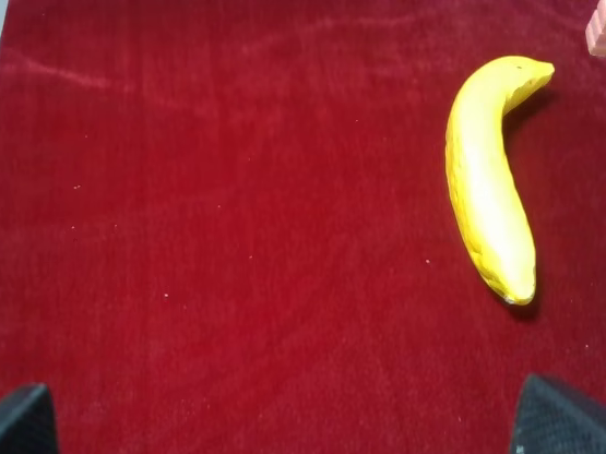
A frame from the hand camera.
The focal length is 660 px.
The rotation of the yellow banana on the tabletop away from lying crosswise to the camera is 77 degrees.
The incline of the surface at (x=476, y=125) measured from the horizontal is 7 degrees.
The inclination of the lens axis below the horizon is 59 degrees.
